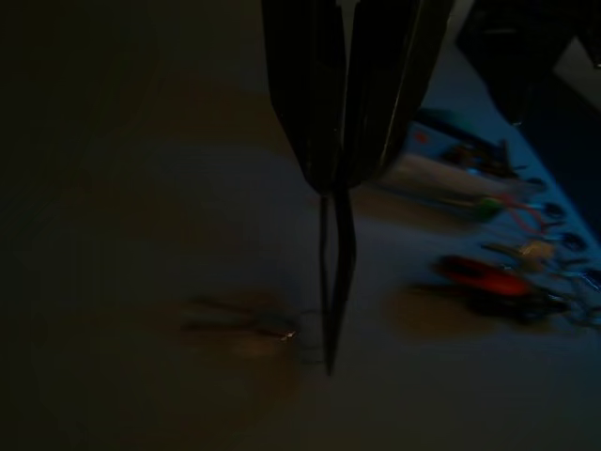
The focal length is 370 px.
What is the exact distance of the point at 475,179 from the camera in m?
0.25

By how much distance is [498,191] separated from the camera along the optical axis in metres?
0.26

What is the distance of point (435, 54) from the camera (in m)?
0.07

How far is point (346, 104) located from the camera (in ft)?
0.24
